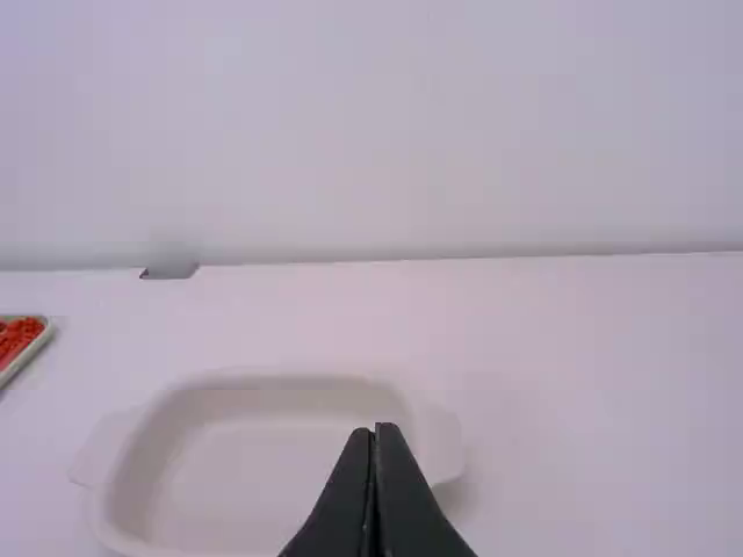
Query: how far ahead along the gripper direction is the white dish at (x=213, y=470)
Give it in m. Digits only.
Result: 0.156
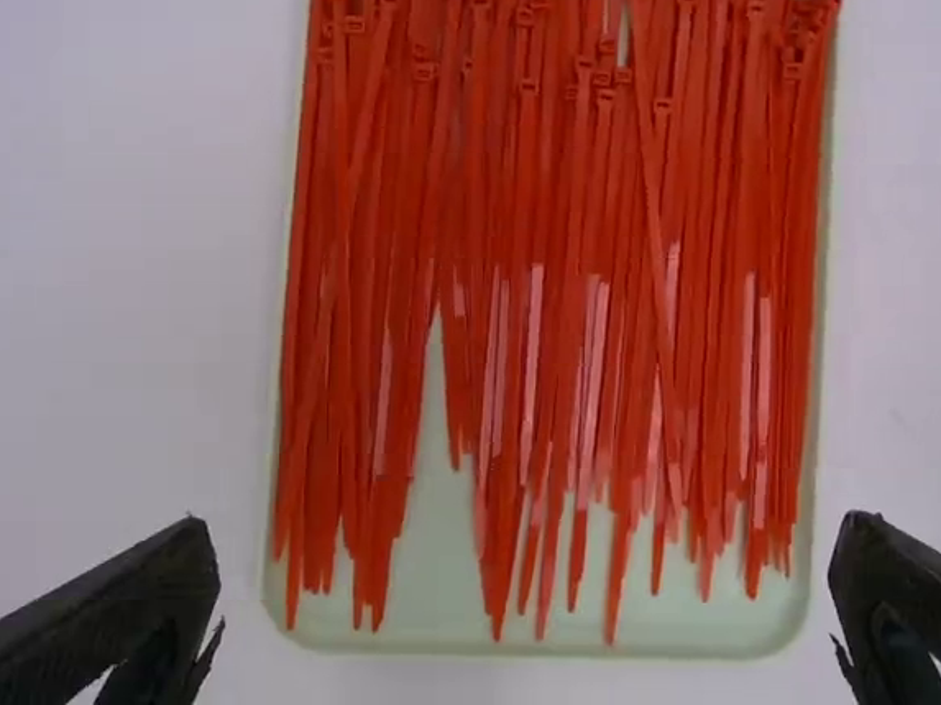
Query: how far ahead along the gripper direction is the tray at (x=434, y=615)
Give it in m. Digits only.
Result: 0.140
